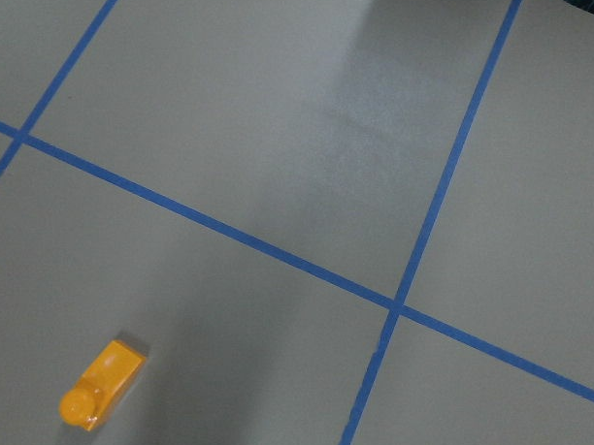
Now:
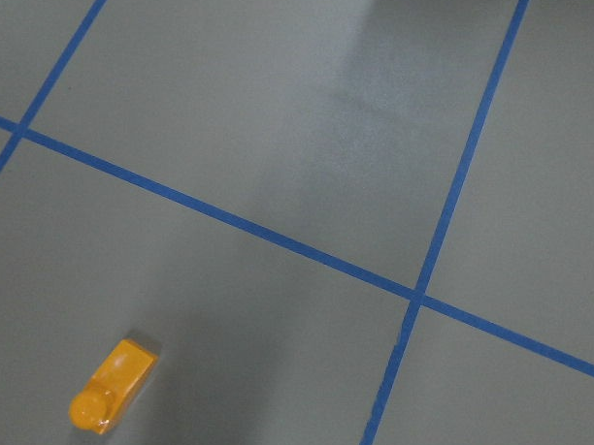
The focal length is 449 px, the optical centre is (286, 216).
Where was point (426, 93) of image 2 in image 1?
[411, 112]
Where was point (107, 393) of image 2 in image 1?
[96, 391]
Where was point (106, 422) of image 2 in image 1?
[94, 419]
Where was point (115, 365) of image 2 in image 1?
[105, 364]
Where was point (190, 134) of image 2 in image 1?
[184, 144]
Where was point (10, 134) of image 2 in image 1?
[11, 139]
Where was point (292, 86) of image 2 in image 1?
[283, 102]
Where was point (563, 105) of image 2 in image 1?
[541, 127]
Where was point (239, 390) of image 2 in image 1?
[223, 391]
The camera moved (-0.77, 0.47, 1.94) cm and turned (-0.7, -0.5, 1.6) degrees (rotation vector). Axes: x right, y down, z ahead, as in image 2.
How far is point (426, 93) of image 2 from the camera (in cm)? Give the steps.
Match in image 1: (411, 112)
Lens distortion: small
With the camera's turn undone = (411, 112) rotated by (0.7, 0.5, -1.6) degrees = (413, 102)
Parallax in x = 413 - 426 = -13 px
Pixels from centre = 413 - 286 = 127 px
Depth = (focal length * move right - pixels from centre * move ahead) / parallax = (449 * (-0.77) - 127 * 1.94) / (-13) = (-345.73 - 246.38) / (-13) = -592.11 / (-13) = 45.5 cm
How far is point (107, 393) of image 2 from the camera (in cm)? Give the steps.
Match in image 1: (96, 391)
Lens distortion: small
With the camera's turn undone = (96, 391) rotated by (0.7, 0.5, -1.6) degrees = (106, 389)
Parallax in y = 389 - 393 = -4 px, too small to triangulate
Estimated depth: about 33.8 cm
